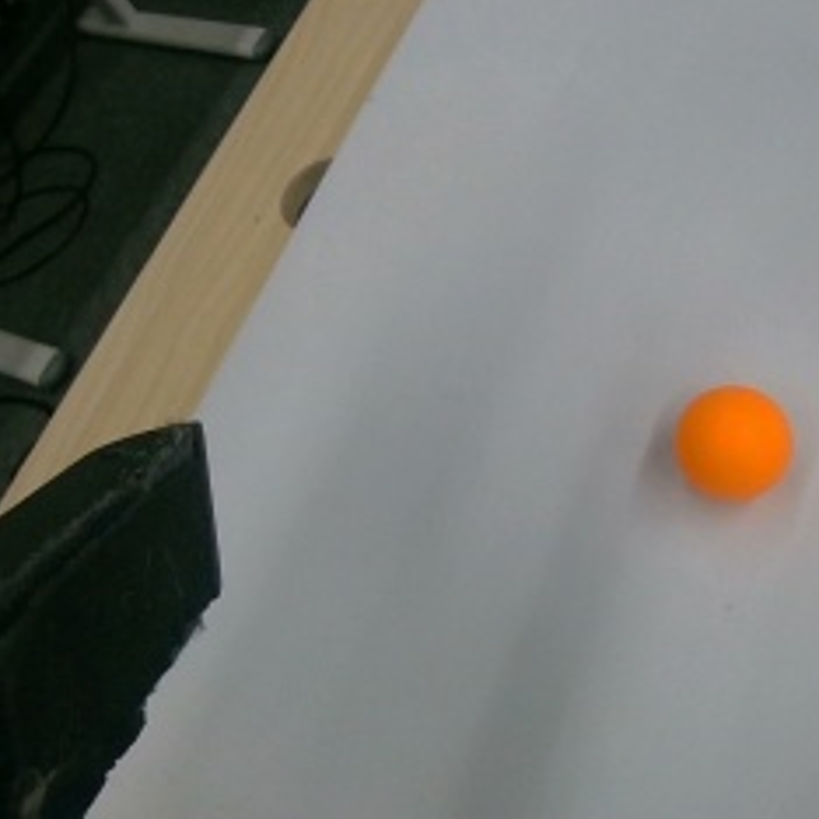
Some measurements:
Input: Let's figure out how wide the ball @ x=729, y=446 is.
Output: 42 millimetres
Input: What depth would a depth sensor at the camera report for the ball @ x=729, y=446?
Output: 254 millimetres
